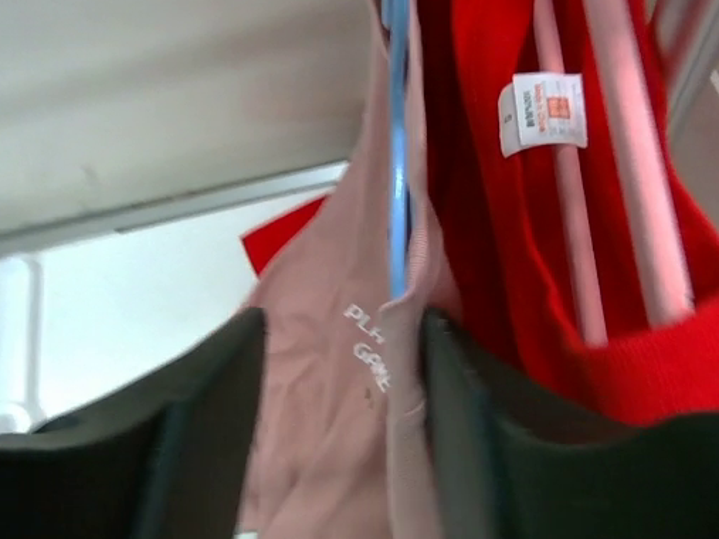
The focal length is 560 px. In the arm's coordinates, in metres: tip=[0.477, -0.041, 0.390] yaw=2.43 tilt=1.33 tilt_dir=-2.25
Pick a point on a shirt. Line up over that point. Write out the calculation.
Shirt: pixel (331, 467)
Spot straight below the gripper: (427, 453)
Offset right in the image ≈ -0.073 m
Offset up in the image ≈ -0.013 m
Image right, in the arm's axes = (cos(yaw), sin(yaw)) = (cos(2.43), sin(2.43)) = (-0.757, 0.653)
Image up, in the arm's axes = (-sin(yaw), cos(yaw)) = (-0.653, -0.757)
Move = offset right * image right + offset up * image up = -0.073 * (-0.757, 0.653) + (-0.013) * (-0.653, -0.757) = (0.064, -0.038) m
Goal = tip + move = (0.477, -0.041) + (0.064, -0.038) = (0.541, -0.079) m
Length of the move = sqrt(0.064^2 + (-0.038)^2) = 0.074 m
Lined up before the move (within 0.02 m)? 0.074 >= 0.02, so no
